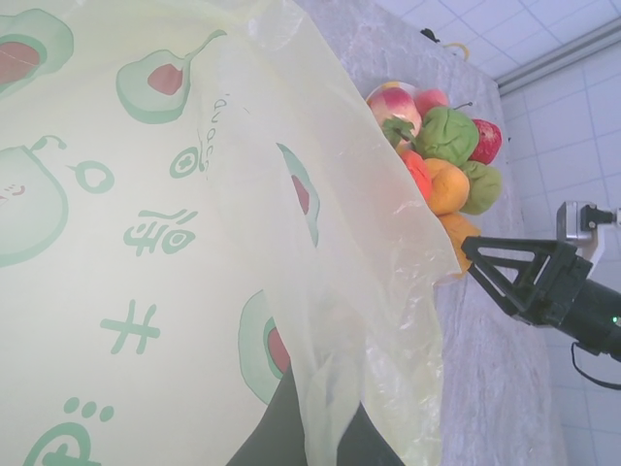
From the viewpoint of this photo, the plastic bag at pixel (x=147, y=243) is 22 cm away.
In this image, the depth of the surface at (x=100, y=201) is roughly 21 cm.
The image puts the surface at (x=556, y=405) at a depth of 66 cm.
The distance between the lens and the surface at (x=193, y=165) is 22 cm.
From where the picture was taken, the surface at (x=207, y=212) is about 22 cm away.
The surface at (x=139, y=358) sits 21 cm from the camera.
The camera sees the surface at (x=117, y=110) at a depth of 22 cm.
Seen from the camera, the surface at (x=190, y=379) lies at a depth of 22 cm.
